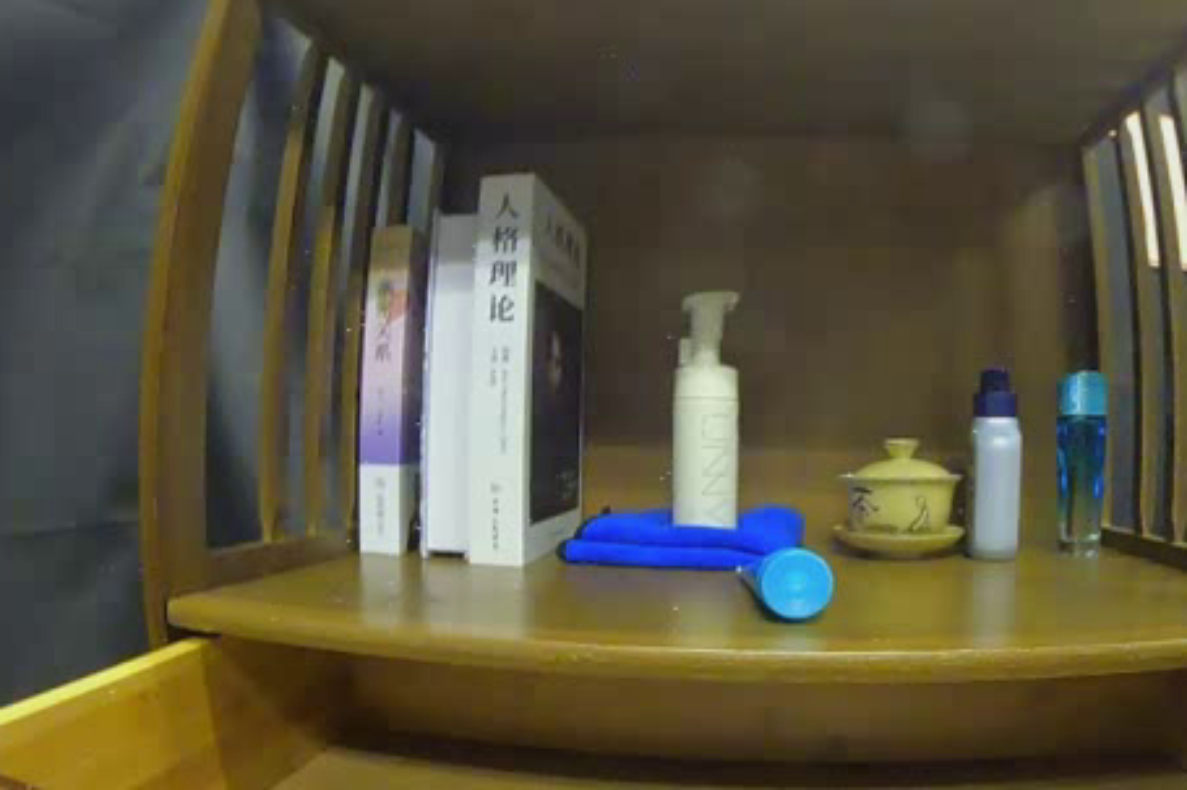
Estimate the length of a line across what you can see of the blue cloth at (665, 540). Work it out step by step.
Physical size ≈ 14.7 cm
Edge pixels: (566, 544), (801, 536)
Apparent size = √((801 − 566)² + (544 − 536)²) = 235 px
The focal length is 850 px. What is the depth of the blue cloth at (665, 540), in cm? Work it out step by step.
Distance = focal length × physical size ÷ apparent size = 850 × 14.7 ÷ 235 = 53.2 cm
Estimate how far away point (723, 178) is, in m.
0.67
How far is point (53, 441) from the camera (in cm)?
81.6
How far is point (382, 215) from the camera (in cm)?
55.3
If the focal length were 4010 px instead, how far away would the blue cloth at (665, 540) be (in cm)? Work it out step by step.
Distance = focal length × physical size ÷ apparent size = 4010 × 14.7 ÷ 235 = 250.8 cm
